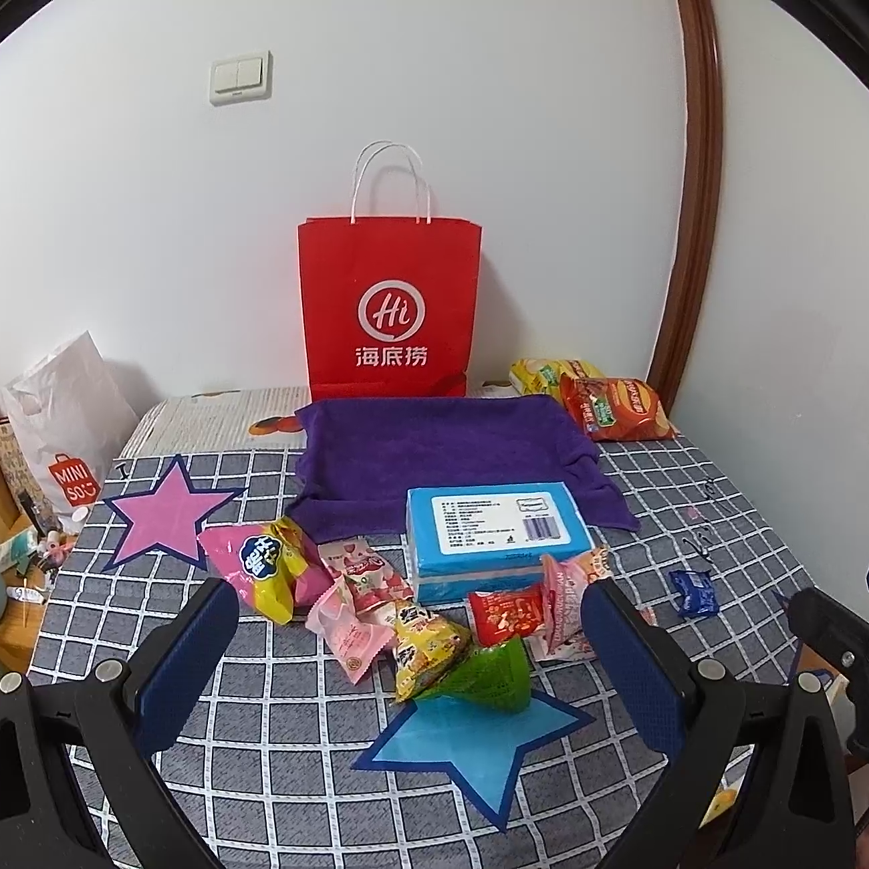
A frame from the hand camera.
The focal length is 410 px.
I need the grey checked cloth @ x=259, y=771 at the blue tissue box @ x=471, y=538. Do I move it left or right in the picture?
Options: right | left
right
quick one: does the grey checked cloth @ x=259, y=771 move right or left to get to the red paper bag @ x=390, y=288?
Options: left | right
right
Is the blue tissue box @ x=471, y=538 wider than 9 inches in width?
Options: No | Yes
No
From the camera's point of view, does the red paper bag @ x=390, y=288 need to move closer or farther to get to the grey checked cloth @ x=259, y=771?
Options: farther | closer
closer
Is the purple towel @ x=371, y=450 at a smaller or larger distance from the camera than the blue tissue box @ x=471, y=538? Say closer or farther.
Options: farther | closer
farther
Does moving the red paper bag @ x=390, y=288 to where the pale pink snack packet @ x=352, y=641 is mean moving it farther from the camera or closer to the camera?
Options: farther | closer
closer
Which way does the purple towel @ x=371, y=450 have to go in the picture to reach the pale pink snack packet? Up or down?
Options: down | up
down
